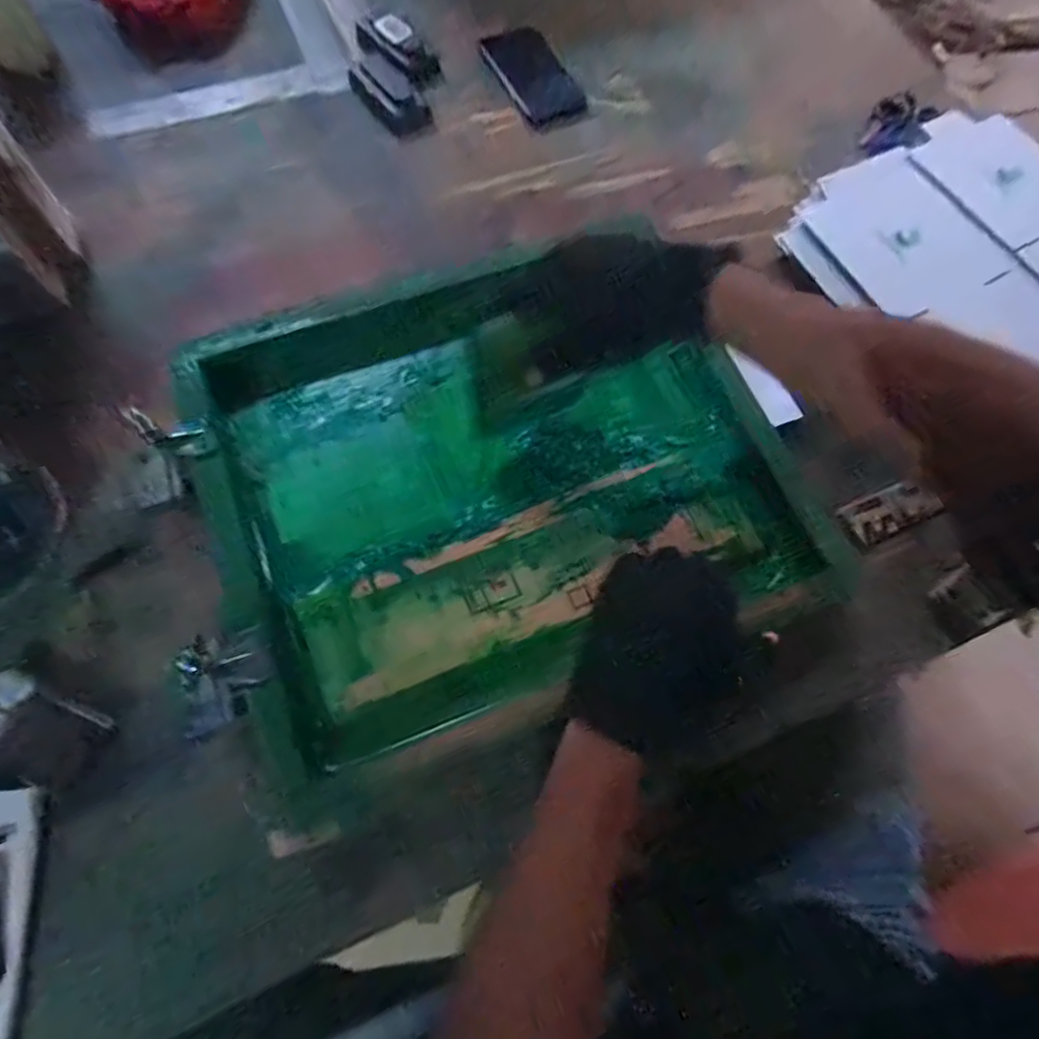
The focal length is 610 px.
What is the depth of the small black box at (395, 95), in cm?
67.8
